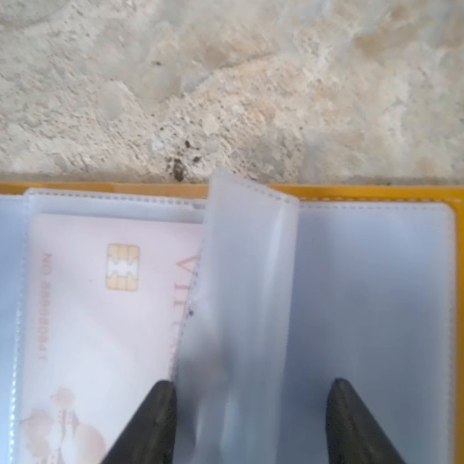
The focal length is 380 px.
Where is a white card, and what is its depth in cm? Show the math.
Position in the image: (109, 269)
Endpoints: (22, 354), (172, 365)
Span in the image = √((172 - 22)² + (365 - 354)²) = 150 px
Physical span ≈ 4.3 cm
Depth = focal length × physical span / span in the image = 380 × 4.3 / 150 = 10.9 cm
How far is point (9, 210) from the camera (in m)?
0.110
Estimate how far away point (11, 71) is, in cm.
11.6
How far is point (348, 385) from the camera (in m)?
0.087
